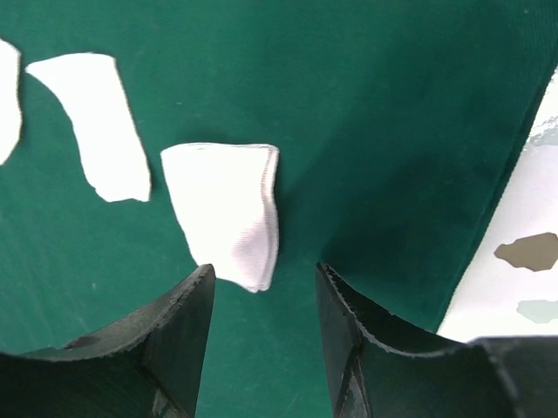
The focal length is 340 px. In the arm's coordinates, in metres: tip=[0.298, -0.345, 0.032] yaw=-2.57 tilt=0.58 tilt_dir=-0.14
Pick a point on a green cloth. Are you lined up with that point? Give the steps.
Green cloth: at (396, 104)
Spot straight below the gripper: (273, 259)
Offset right in the image ≈ 0.042 m
Offset up in the image ≈ 0.071 m
Image right, in the arm's axes = (cos(yaw), sin(yaw)) = (cos(-2.57), sin(-2.57)) = (-0.841, -0.541)
Image up, in the arm's axes = (-sin(yaw), cos(yaw)) = (0.541, -0.841)
Move = offset right · image right + offset up · image up = 0.042 · (-0.841, -0.541) + 0.071 · (0.541, -0.841) = (0.003, -0.082) m
New position = tip + move = (0.298, -0.345) + (0.003, -0.082) = (0.301, -0.427) m
Distance to move = √(0.003² + (-0.082)²) = 0.082 m
Lined up (within 0.02 m)? 0.082 ≥ 0.02, so no
